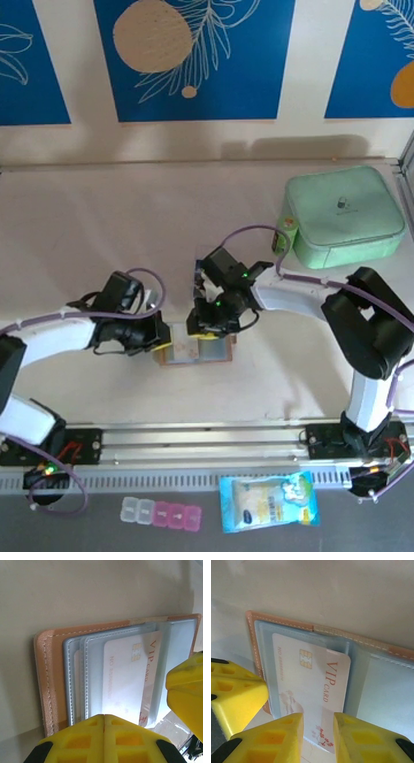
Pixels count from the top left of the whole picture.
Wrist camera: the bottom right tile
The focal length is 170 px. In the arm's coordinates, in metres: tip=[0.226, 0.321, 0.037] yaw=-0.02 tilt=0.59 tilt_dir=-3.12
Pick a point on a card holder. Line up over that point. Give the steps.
Card holder: at (284, 622)
Going straight down, the gripper lands at: (331, 705)
Gap right in the picture ≈ -0.041 m
Gap up in the picture ≈ 0.045 m
Picture right, in the arm's axes = (cos(yaw), sin(yaw)) = (cos(-0.02), sin(-0.02)) = (1.000, -0.020)
Picture up, in the arm's axes = (-sin(yaw), cos(yaw)) = (0.020, 1.000)
Move = gap right * picture right + gap up * picture up = -0.041 * (1.000, -0.020) + 0.045 * (0.020, 1.000) = (-0.040, 0.046) m
Goal = tip + move = (0.226, 0.321) + (-0.040, 0.046) = (0.186, 0.367) m
Length of the move = sqrt((-0.040)^2 + 0.046^2) = 0.061 m
Already lined up (within 0.02 m)? 0.061 >= 0.02, so no
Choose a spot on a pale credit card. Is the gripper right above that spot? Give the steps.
Pale credit card: at (309, 682)
Going straight down, the gripper lands at: (331, 705)
Gap right in the picture ≈ -0.017 m
Gap up in the picture ≈ 0.011 m
Picture right, in the arm's axes = (cos(yaw), sin(yaw)) = (cos(-0.02), sin(-0.02)) = (1.000, -0.020)
Picture up, in the arm's axes = (-sin(yaw), cos(yaw)) = (0.020, 1.000)
Move = gap right * picture right + gap up * picture up = -0.017 * (1.000, -0.020) + 0.011 * (0.020, 1.000) = (-0.017, 0.011) m
Goal = tip + move = (0.226, 0.321) + (-0.017, 0.011) = (0.209, 0.332) m
Length of the move = sqrt((-0.017)^2 + 0.011^2) = 0.02025 m
Lined up (within 0.02 m)? 0.02025 >= 0.02, so no
